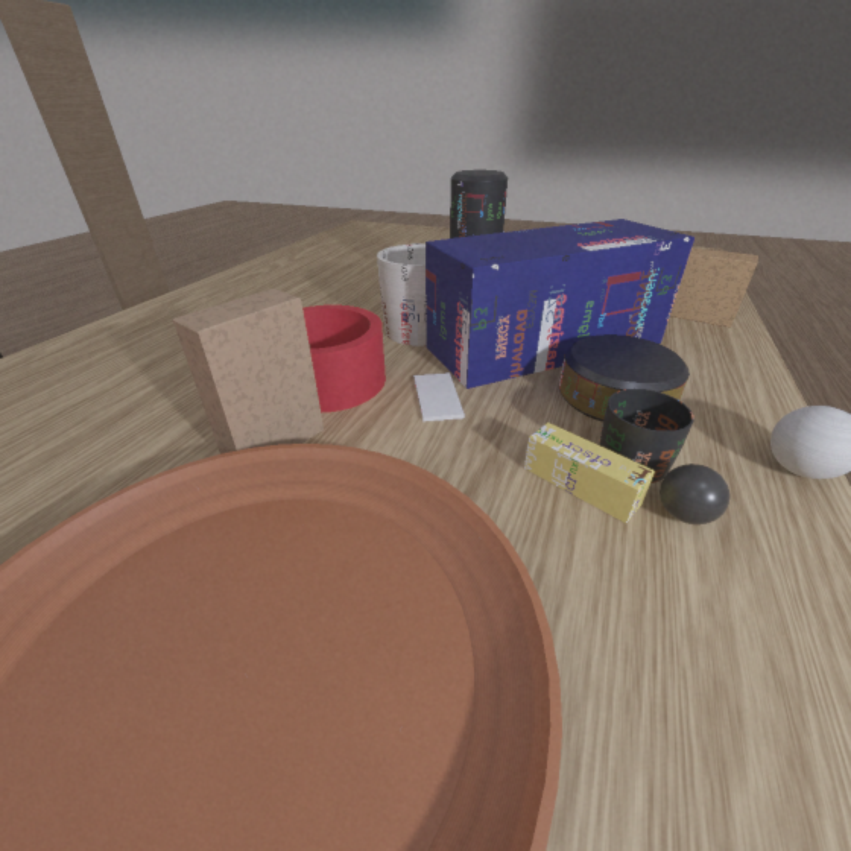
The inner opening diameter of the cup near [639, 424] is 4 cm.
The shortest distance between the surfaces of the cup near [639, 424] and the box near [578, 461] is 1 cm.
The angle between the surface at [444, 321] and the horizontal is 90 deg.
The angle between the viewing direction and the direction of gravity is 54 deg.
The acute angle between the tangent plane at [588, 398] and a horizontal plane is 90 deg.
